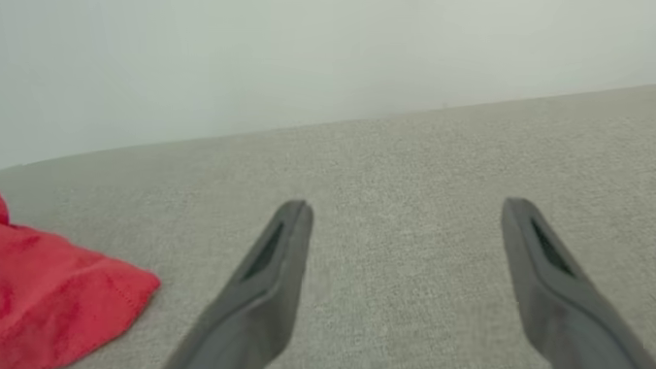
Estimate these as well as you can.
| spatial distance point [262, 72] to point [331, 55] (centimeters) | 8.6 |
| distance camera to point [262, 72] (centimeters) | 58.9 |
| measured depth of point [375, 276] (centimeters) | 24.1 |
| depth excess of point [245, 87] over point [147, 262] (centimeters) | 31.9 |
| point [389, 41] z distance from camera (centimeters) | 57.2 |
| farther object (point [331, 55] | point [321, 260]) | point [331, 55] |
